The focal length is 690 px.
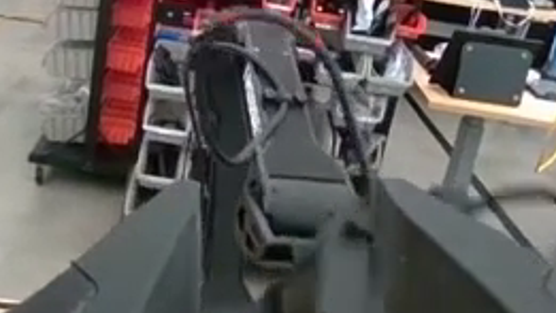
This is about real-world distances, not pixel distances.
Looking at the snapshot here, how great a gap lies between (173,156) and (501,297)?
2.31 m

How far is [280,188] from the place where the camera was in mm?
421

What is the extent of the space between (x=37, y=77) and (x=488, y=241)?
12.924ft

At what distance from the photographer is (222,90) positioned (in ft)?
1.89

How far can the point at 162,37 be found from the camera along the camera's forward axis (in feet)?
7.88

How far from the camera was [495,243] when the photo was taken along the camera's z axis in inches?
3.30

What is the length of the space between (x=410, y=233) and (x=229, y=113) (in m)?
0.49

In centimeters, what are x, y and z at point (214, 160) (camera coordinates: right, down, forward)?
(-5.7, 0.3, 59.6)

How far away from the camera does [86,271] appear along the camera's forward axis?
0.07 m

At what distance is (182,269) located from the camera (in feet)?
0.27

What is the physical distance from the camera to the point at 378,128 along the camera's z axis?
2320mm

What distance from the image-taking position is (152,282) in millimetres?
71

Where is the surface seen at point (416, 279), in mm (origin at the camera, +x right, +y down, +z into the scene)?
(17, 15, 90)

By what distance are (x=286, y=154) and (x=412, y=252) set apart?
0.36m

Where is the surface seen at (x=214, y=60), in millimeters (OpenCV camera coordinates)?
(-55, -81, 575)

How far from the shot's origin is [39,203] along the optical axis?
2.55 metres
